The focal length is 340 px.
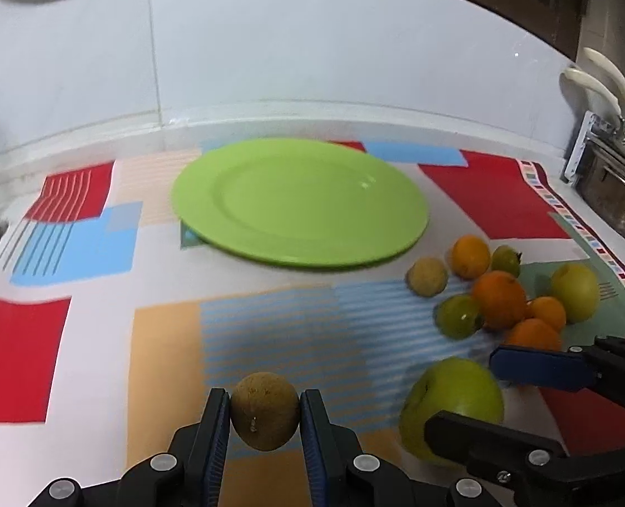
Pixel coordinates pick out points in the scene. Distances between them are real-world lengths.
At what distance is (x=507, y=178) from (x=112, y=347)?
513 mm

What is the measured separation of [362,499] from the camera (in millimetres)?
62

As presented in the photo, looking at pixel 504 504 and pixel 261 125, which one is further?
pixel 261 125

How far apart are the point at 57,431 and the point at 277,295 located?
151 mm

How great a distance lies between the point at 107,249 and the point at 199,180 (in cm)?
10.2

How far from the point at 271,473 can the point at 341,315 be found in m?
0.103

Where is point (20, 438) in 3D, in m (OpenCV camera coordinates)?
(-0.148, 0.089, 0.106)

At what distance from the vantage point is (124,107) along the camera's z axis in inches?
12.44

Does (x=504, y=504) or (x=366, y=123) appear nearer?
(x=504, y=504)

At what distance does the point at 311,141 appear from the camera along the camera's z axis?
37.3cm

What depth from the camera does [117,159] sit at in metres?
0.331

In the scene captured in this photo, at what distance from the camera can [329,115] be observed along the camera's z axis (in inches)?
15.57

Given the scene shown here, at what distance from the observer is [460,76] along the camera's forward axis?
1.328 feet

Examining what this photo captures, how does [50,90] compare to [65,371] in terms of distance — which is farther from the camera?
[50,90]

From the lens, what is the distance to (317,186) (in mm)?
318

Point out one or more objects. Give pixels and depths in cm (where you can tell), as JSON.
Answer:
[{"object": "small brown fruit", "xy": [266, 417], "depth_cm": 9.9}, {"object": "empty green plate", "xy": [302, 210], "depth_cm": 28.3}, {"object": "metal pot", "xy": [624, 202]}, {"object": "patterned mat", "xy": [179, 357], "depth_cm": 16.5}, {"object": "white tiled wall", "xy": [324, 46], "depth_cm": 34.4}]

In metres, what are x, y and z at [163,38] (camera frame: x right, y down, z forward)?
(-0.142, -0.237, 0.284)

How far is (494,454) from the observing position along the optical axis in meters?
0.085
